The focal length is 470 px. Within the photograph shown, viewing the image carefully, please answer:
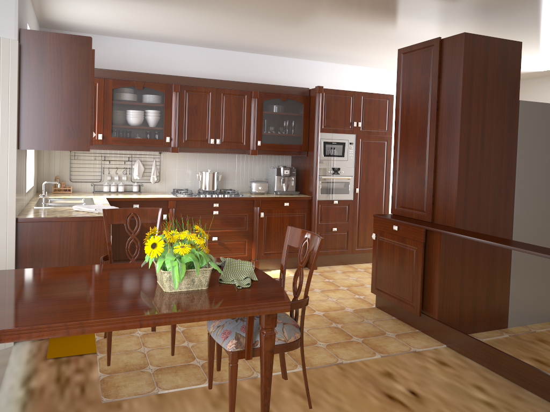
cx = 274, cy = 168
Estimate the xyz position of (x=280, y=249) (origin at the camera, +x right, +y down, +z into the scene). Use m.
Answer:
(0.06, 0.89, 5.19)

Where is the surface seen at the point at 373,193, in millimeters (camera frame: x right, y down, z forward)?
(1162, 307, 5627)

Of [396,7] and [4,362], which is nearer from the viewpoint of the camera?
[4,362]

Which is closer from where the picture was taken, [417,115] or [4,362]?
[4,362]

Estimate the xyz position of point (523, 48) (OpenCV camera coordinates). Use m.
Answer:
(2.54, -1.23, 4.85)

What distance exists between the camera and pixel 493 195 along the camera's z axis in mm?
3533

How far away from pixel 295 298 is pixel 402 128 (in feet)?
7.32

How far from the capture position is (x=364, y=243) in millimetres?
5616

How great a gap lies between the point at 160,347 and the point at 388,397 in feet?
4.77

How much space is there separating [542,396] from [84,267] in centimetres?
250

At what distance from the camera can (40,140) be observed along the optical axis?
3.13 m

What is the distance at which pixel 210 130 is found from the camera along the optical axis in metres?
4.95

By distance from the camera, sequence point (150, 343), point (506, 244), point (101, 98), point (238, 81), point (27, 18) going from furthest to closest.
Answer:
1. point (238, 81)
2. point (101, 98)
3. point (27, 18)
4. point (150, 343)
5. point (506, 244)

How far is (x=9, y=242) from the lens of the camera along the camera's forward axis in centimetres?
300

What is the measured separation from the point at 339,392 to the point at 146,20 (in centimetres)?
342

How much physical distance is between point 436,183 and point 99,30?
352cm

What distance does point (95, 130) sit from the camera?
14.8 ft

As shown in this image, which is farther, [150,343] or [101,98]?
[101,98]

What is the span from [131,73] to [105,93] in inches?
12.5

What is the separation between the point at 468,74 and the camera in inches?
133

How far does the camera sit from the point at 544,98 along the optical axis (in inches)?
254

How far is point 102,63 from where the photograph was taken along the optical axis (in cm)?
495

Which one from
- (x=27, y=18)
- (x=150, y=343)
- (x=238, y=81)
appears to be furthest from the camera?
(x=238, y=81)
